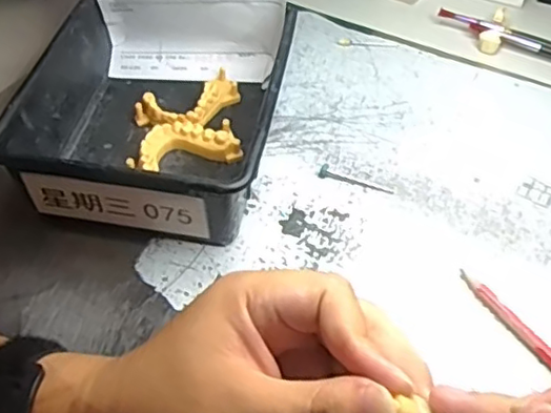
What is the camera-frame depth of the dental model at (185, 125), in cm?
47.5
